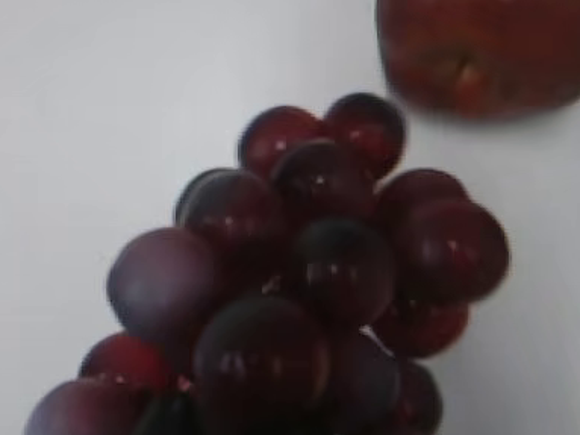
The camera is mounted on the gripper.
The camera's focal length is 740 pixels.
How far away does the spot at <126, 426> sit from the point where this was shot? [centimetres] 11.3
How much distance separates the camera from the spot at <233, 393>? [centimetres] 10.1
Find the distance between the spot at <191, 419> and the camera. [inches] 4.3
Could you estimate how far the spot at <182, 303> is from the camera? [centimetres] 11.8
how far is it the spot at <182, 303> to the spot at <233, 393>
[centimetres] 2.2
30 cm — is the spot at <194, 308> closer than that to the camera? Yes.
